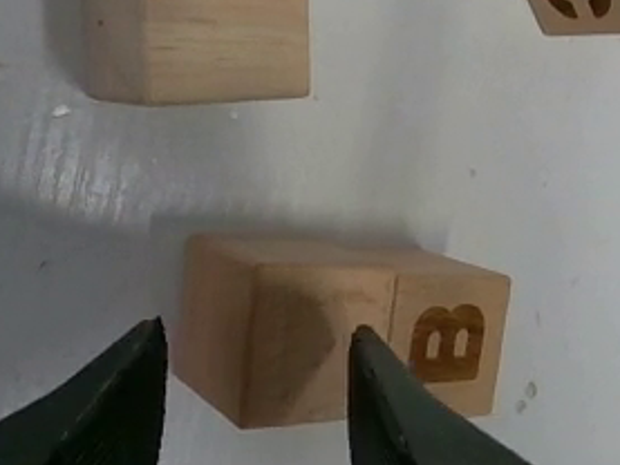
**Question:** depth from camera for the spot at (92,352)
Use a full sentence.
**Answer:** The camera is separated from the spot at (92,352) by 16.5cm.

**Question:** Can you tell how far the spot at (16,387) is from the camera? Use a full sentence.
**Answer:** The depth of the spot at (16,387) is 15.9cm.

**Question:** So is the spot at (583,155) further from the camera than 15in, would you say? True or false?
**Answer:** False.

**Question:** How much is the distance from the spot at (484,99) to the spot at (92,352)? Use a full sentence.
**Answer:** The Euclidean distance from the spot at (484,99) to the spot at (92,352) measures 10.5cm.

